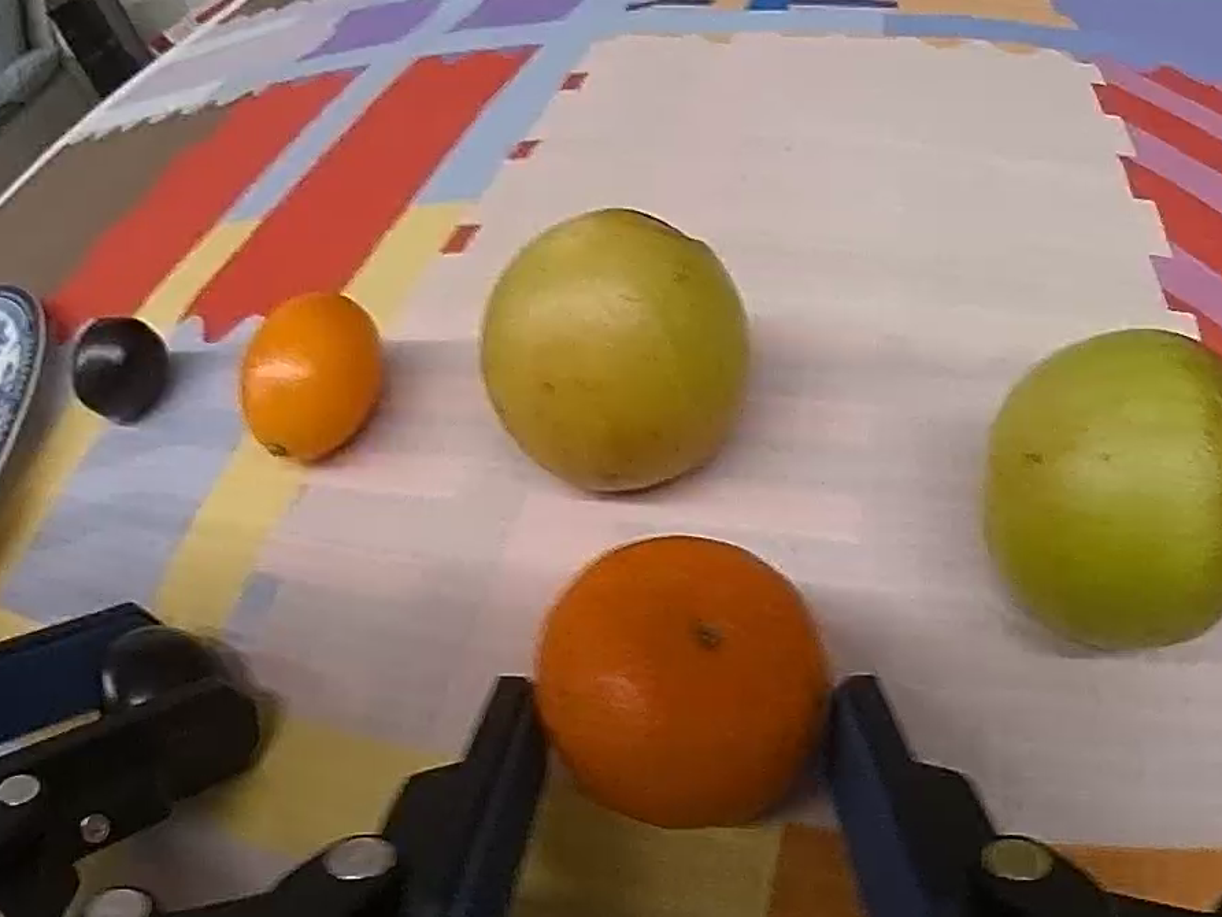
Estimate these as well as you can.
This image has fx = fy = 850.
Width-wise, the large orange @ column 676, row 657 comes in at 39 mm.
The estimated depth of the large orange @ column 676, row 657 from the camera is 102 mm.
